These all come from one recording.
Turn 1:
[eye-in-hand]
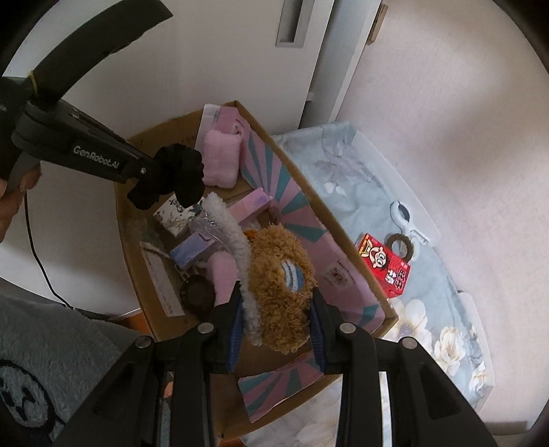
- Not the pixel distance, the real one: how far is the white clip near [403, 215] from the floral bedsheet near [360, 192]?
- Approx. 9.2 cm.
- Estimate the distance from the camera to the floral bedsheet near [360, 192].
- Approx. 35.4 cm.
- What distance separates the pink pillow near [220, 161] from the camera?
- Approx. 27.6 cm.
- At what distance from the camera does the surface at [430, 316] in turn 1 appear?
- Approx. 27.5 cm.
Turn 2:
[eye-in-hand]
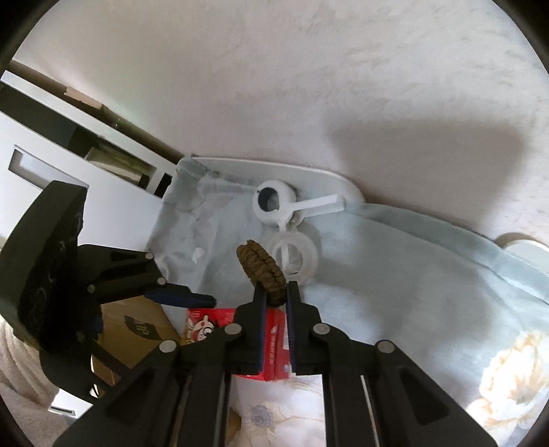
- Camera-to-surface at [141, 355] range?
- Approx. 15.7 cm.
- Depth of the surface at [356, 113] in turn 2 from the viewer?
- Approx. 8.0 cm.
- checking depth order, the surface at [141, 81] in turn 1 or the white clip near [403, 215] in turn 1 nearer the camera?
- The surface at [141, 81] in turn 1.
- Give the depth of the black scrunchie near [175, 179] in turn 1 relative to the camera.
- Approx. 19.1 cm.
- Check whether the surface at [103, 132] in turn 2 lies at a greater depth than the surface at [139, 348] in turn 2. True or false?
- True.
